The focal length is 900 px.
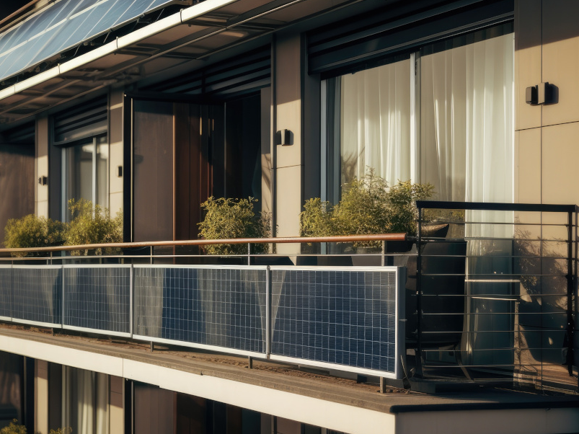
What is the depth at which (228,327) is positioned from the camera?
28.5 feet

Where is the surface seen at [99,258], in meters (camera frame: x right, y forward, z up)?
(-2.67, 12.51, -0.58)

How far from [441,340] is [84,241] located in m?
8.46

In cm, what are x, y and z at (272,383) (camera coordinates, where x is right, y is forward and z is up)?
(-14, 776, -144)

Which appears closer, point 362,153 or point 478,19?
point 478,19

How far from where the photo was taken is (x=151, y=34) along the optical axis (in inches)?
414

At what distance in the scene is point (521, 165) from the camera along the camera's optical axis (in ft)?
24.9

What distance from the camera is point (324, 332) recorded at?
7.24 m

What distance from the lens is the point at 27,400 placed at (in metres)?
18.5

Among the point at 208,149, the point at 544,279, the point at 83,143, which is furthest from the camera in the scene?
the point at 83,143

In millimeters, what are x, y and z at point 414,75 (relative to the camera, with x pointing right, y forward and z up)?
(1287, 9204, 1455)

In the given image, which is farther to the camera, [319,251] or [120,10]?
[120,10]

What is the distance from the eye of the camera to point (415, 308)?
22.6ft

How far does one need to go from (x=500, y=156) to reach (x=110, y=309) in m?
5.34

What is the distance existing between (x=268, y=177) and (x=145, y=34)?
2.53 metres

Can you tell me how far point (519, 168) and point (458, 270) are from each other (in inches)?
45.9

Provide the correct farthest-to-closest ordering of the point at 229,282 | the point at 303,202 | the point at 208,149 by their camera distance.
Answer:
the point at 208,149
the point at 303,202
the point at 229,282

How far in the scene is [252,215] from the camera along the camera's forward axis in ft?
34.9

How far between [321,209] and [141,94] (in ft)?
12.9

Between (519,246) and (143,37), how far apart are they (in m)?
5.45

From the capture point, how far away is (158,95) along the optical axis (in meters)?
12.2

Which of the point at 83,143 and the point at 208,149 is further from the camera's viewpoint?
the point at 83,143

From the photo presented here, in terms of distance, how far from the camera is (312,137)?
34.5 feet
